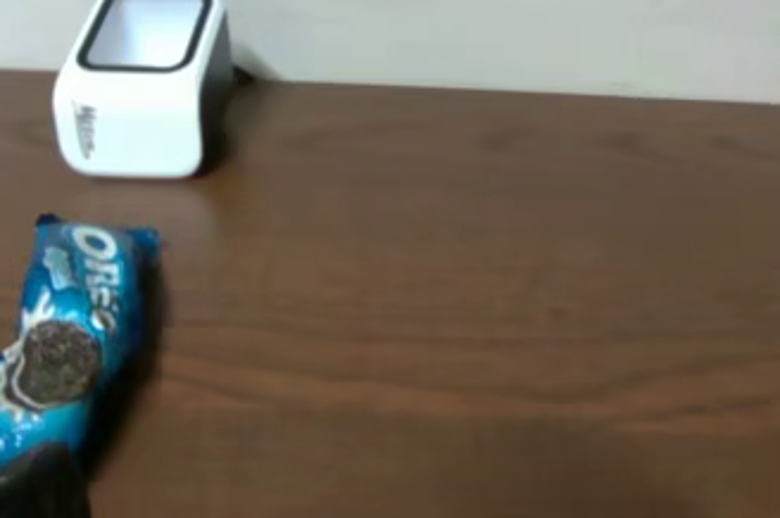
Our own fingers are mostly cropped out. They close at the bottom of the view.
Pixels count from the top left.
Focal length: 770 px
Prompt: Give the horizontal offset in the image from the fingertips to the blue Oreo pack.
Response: 6.1 inches left

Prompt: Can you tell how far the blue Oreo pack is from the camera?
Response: 10.6 inches

